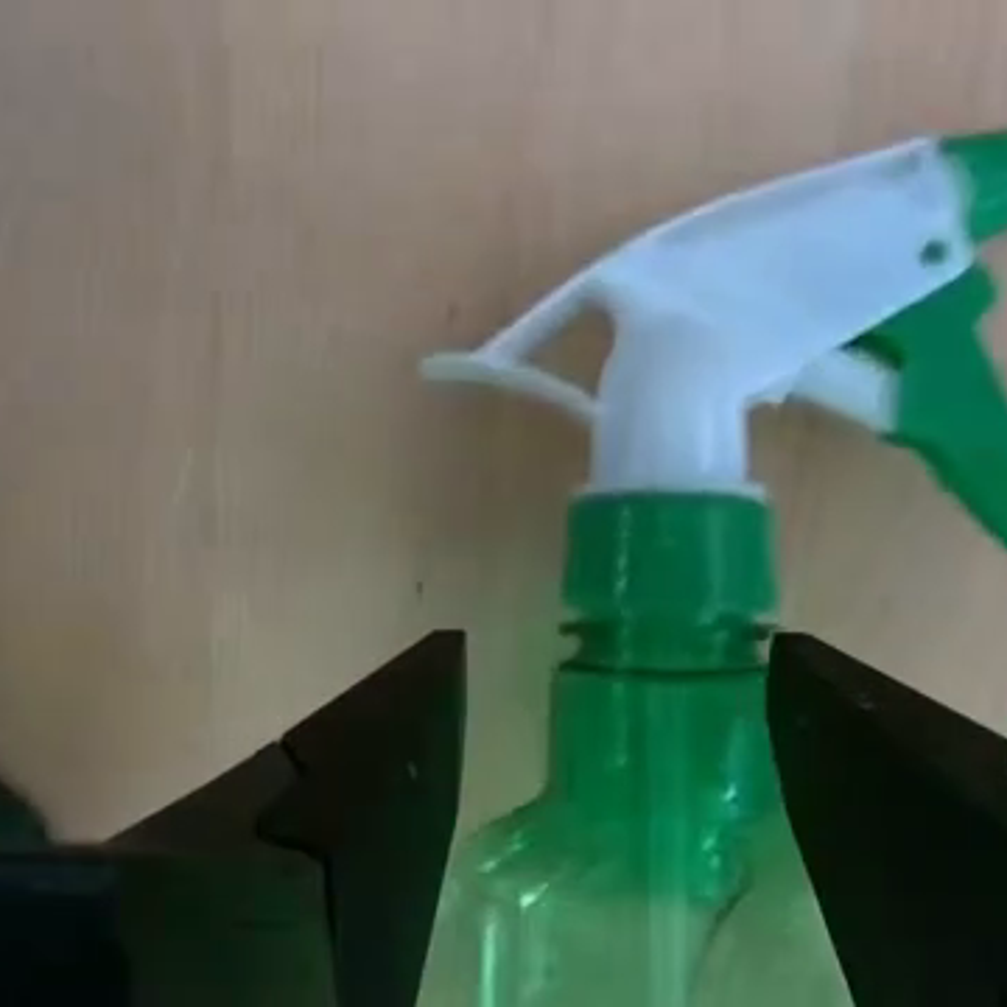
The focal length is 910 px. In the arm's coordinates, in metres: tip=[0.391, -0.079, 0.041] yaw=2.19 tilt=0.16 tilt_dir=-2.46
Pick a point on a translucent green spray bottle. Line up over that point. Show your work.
Translucent green spray bottle: pixel (798, 295)
Spot straight below the gripper: (615, 670)
Error right in the picture ≈ 0.026 m
Error up in the picture ≈ 0.045 m
Picture right, in the arm's axes = (cos(yaw), sin(yaw)) = (cos(2.19), sin(2.19)) = (-0.580, 0.814)
Picture up, in the arm's axes = (-sin(yaw), cos(yaw)) = (-0.814, -0.580)
Move = error right × picture right + error up × picture up = 0.026 × (-0.580, 0.814) + 0.045 × (-0.814, -0.580) = (-0.052, -0.005) m
Goal = tip + move = (0.391, -0.079) + (-0.052, -0.005) = (0.339, -0.084) m
Length of the move = √((-0.052)² + (-0.005)²) = 0.052 m
Lined up before moving (within 0.02 m)? 0.052 ≥ 0.02, so no
